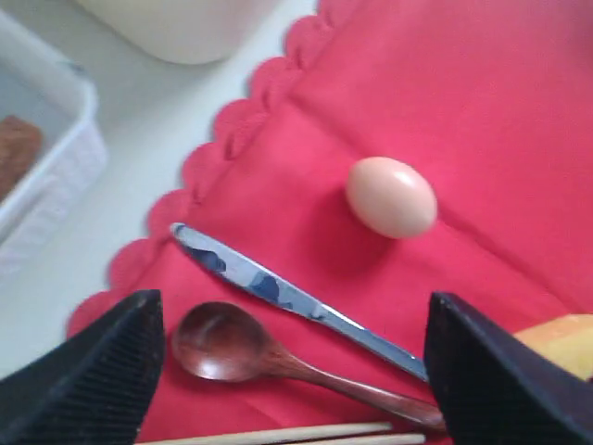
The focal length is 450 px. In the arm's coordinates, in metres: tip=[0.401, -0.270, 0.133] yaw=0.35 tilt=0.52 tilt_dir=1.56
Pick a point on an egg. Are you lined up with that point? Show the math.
Egg: pixel (390, 197)
Spot straight below the gripper: (246, 288)
Error right in the picture ≈ 0.075 m
Error up in the picture ≈ 0.050 m
Picture right, in the arm's axes = (cos(yaw), sin(yaw)) = (cos(0.35), sin(0.35)) = (0.939, 0.343)
Picture up, in the arm's axes = (-sin(yaw), cos(yaw)) = (-0.343, 0.939)
Move = error right × picture right + error up × picture up = 0.075 × (0.939, 0.343) + 0.050 × (-0.343, 0.939) = (0.053, 0.073) m
New position = tip + move = (0.401, -0.270) + (0.053, 0.073) = (0.454, -0.197) m
Length of the move = √(0.053² + 0.073²) = 0.090 m
Lined up (within 0.02 m)? 0.090 ≥ 0.02, so no
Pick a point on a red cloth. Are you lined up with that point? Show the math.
Red cloth: pixel (468, 90)
Spot straight below the gripper: (246, 288)
Error right in the picture ≈ 0.150 m
Error up in the picture ≈ 0.131 m
Picture right, in the arm's axes = (cos(yaw), sin(yaw)) = (cos(0.35), sin(0.35)) = (0.939, 0.343)
Picture up, in the arm's axes = (-sin(yaw), cos(yaw)) = (-0.343, 0.939)
Move = error right × picture right + error up × picture up = 0.150 × (0.939, 0.343) + 0.131 × (-0.343, 0.939) = (0.096, 0.174) m
New position = tip + move = (0.401, -0.270) + (0.096, 0.174) = (0.497, -0.096) m
Length of the move = √(0.096² + 0.174²) = 0.199 m
Lined up (within 0.02 m)? 0.199 ≥ 0.02, so no
